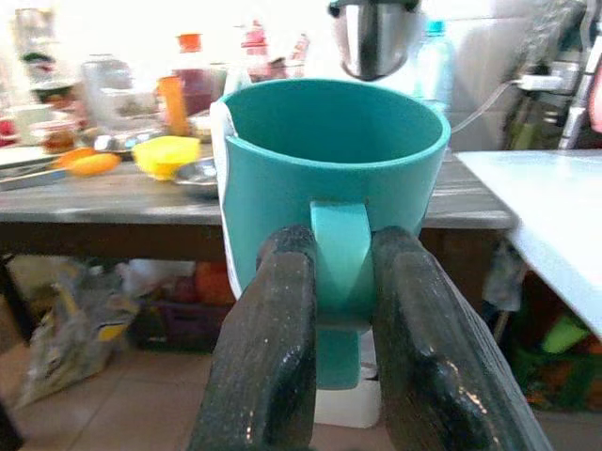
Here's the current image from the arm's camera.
If you measured from the camera, would point 570,133 or point 96,317 be closer?
Point 570,133

Report the point-to-point distance between point 520,127 and point 270,226.
98.9 cm

Estimate depth: point 108,215.
52.4 cm

